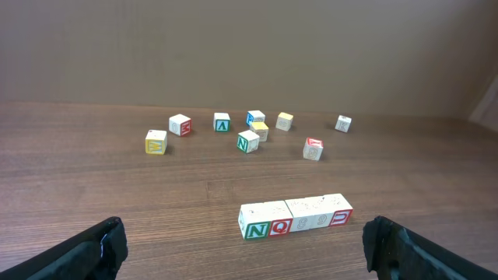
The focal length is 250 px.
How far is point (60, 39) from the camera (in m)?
0.478
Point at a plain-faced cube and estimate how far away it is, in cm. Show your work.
Location: (313, 145)
Endpoints: (310, 159), (316, 139)
Span in the image = √((316 − 310)² + (159 − 139)²) = 21 px
Actual span ≈ 3.8 cm
Distance from the camera = focal length × actual span / span in the image = 250 × 3.8 / 21 = 45.2 cm
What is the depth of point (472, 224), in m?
0.393
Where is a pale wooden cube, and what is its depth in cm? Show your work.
Location: (260, 129)
Endpoints: (253, 121), (267, 138)
Span in the image = √((267 − 253)² + (138 − 121)²) = 22 px
Actual span ≈ 4.4 cm
Distance from the camera = focal length × actual span / span in the image = 250 × 4.4 / 22 = 50.0 cm
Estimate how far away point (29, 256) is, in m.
0.245
